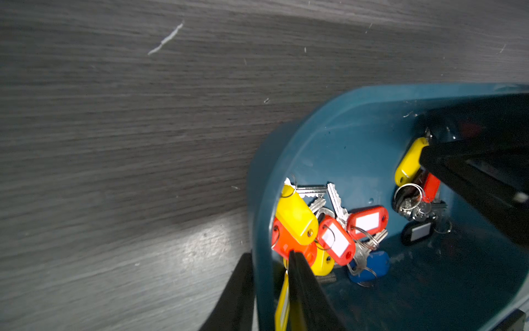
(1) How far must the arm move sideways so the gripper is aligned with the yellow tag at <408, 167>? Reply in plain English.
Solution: I need to move sideways to line up with the yellow tag at <408, 167>, and the move is 12.2 centimetres to the right.
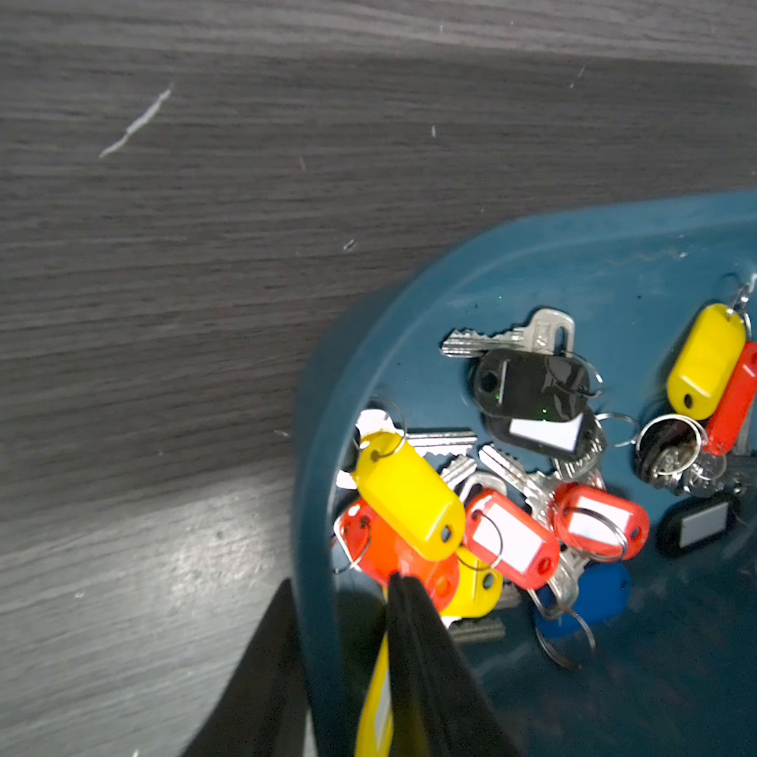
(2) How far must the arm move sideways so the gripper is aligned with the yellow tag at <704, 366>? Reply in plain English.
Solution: I need to move sideways to line up with the yellow tag at <704, 366>, and the move is 13.7 centimetres to the right.
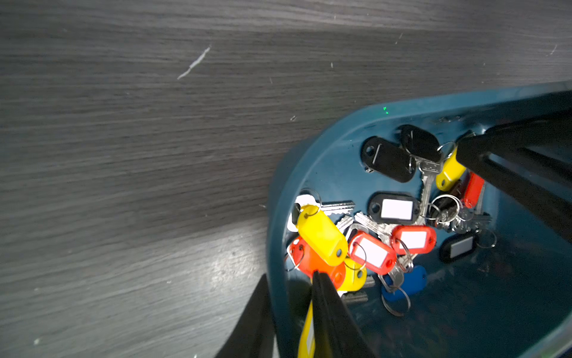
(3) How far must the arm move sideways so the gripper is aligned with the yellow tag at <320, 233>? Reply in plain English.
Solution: I need to move sideways to line up with the yellow tag at <320, 233>, and the move is 1.9 centimetres to the right.
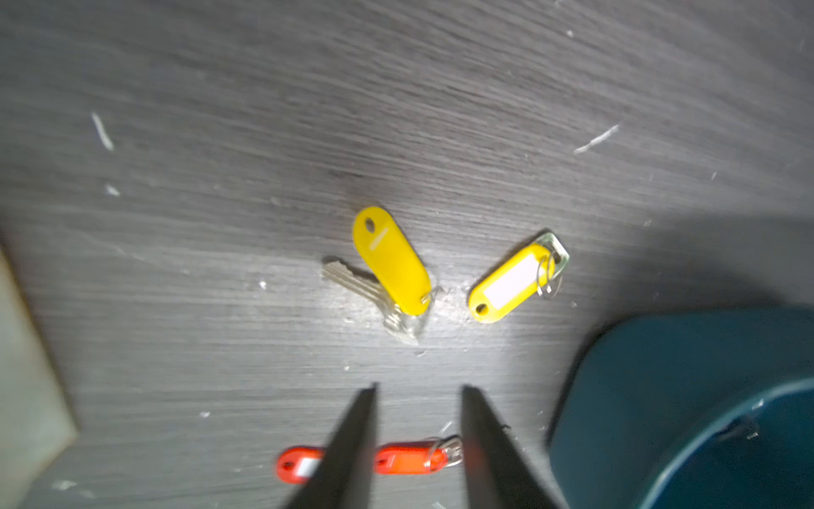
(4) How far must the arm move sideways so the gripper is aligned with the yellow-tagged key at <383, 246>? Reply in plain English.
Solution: I need to move sideways to line up with the yellow-tagged key at <383, 246>, and the move is 1.3 centimetres to the left.
